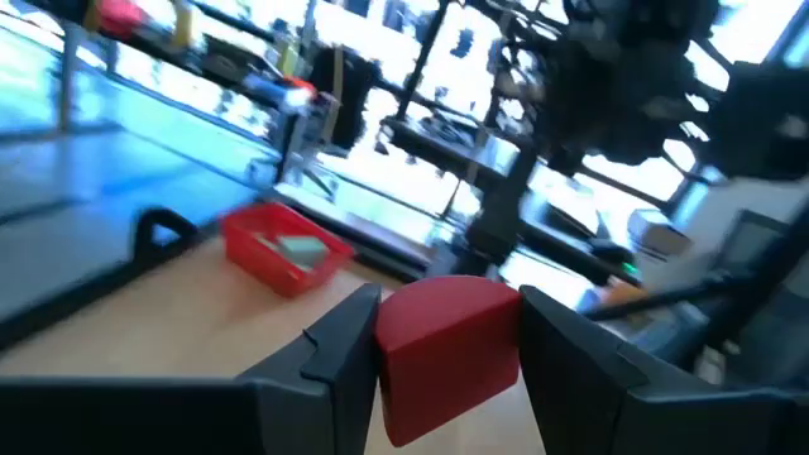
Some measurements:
Against the smooth red block near 448,316, is the red basket near 271,220 farther from or nearer to the camera? Pick farther or closer.
(1) farther
(2) closer
1
Looking at the picture, would you say the smooth red block near 448,316 is left or right of the red basket near 271,220?
(1) right
(2) left
1
For grasp planning: is the width of the red basket near 271,220 more than 380 mm?
(1) No
(2) Yes
1
